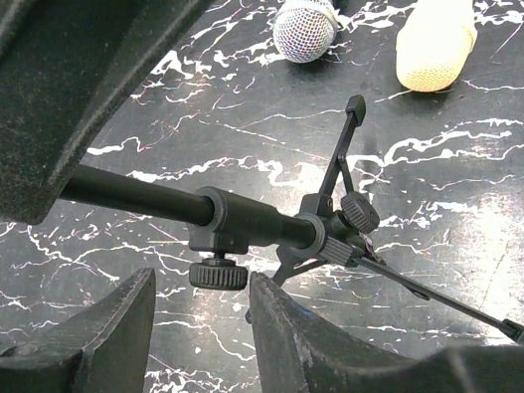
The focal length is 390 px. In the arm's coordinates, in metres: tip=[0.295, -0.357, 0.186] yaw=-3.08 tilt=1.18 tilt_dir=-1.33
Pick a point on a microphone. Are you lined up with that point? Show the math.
Microphone: pixel (305, 24)
Spot straight below the gripper: (201, 279)
Offset right in the picture ≈ 0.034 m
Offset up in the picture ≈ 0.214 m
Picture right, in the arm's axes = (cos(yaw), sin(yaw)) = (cos(-3.08), sin(-3.08)) = (-0.998, -0.062)
Picture up, in the arm's axes = (-sin(yaw), cos(yaw)) = (0.062, -0.998)
Move = offset right × picture right + offset up × picture up = 0.034 × (-0.998, -0.062) + 0.214 × (0.062, -0.998) = (-0.021, -0.216) m
Target = tip + move = (0.295, -0.357) + (-0.021, -0.216) = (0.274, -0.573) m
Distance to move = √((-0.021)² + (-0.216)²) = 0.217 m
Lined up (within 0.02 m)? 0.217 ≥ 0.02, so no
